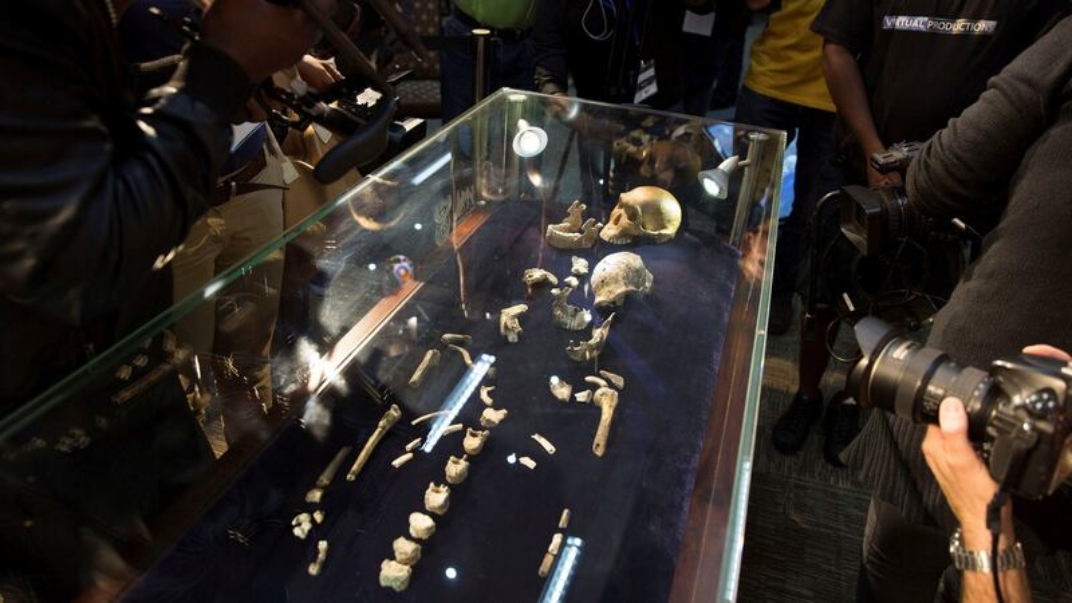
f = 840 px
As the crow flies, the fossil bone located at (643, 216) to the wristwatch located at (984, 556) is 89.3 cm.
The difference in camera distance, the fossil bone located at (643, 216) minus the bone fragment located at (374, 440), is 39.9 cm.
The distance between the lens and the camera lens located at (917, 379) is 80.9 cm.
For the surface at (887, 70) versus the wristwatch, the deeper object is the surface at (887, 70).
